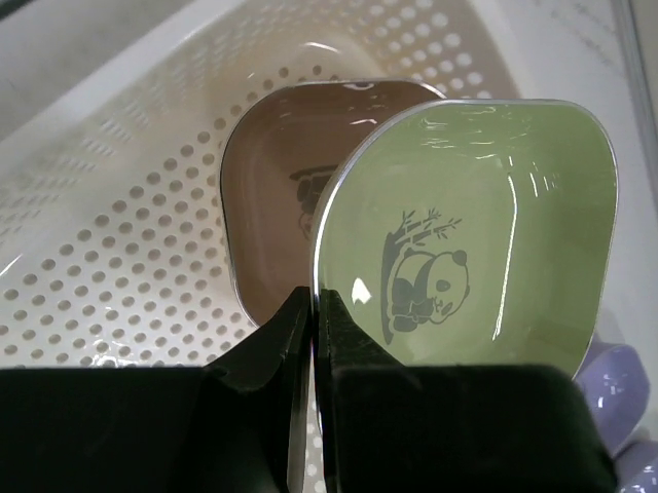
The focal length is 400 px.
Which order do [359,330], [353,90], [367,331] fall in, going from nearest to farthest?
1. [359,330]
2. [367,331]
3. [353,90]

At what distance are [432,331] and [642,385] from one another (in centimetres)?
38.6

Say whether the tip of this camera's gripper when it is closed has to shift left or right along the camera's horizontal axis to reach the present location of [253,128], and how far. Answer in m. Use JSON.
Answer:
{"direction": "left", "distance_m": 0.032}

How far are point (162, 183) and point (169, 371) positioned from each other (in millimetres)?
211

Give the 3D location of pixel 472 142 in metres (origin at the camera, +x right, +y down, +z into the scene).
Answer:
(0.057, -0.044, 0.162)

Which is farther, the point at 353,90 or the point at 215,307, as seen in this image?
the point at 215,307

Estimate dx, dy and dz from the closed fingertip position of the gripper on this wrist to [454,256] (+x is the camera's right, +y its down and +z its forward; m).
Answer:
(0.060, -0.014, 0.028)

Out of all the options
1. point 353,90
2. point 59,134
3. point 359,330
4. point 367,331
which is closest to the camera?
point 359,330

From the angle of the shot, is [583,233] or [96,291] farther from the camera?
[96,291]

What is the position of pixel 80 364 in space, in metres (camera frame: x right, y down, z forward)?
(-0.146, 0.065, 0.231)

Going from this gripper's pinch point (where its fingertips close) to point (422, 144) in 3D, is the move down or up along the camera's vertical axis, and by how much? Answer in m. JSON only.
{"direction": "up", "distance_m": 0.058}

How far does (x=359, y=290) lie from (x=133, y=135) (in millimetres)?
136

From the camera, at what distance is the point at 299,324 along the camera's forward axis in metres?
0.106

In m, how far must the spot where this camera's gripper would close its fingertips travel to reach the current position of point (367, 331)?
0.035

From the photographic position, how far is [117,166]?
0.208 metres

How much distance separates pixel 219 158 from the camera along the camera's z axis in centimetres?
23.0

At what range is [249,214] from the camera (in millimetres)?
211

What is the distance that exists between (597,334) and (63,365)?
1.567 ft

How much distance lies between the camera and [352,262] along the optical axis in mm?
161

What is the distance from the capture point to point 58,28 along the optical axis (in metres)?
0.191

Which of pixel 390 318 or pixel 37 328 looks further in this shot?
pixel 37 328

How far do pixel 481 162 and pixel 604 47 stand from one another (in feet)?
0.834

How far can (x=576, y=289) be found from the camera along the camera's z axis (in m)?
0.183

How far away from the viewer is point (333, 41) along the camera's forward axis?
0.762ft

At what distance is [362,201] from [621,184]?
13.42 inches

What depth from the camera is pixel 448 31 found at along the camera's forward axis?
0.196 m

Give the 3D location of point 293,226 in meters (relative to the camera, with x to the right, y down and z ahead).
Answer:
(-0.022, -0.015, 0.235)
